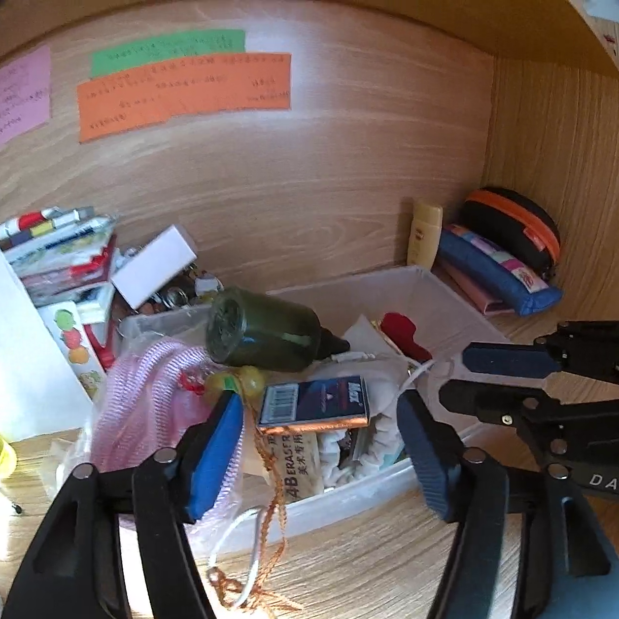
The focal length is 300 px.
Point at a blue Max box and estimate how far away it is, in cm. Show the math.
Location: (316, 404)
Edge pixels: (259, 412), (367, 400)
Span in the image = √((367 - 259)² + (412 - 400)²) = 109 px
Real span ≈ 4.7 cm
Depth = focal length × real span / span in the image = 300 × 4.7 / 109 = 12.9 cm
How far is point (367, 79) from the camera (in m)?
0.251
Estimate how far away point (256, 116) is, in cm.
23.7
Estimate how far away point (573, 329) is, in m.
0.130
